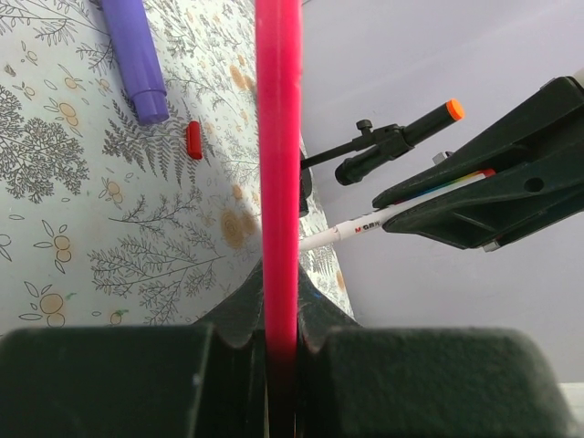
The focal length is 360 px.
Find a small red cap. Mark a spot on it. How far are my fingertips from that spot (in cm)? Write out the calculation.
Where the fingertips would meet: at (281, 265), depth ≈ 14.9 cm
Small red cap: at (194, 140), depth ≈ 36.3 cm
Ahead = object depth − fingertip depth = 36.3 − 14.9 = 21.4 cm
Right of the fingertips ≈ -9.0 cm
Down from the fingertips ≈ -10.1 cm
Distance = √(ahead² + right² + down²) = √(21.4² + (-9.0)² + (-10.1)²) = 25.3 cm
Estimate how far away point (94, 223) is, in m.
0.236
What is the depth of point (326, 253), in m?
0.676
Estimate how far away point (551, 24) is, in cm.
62.8
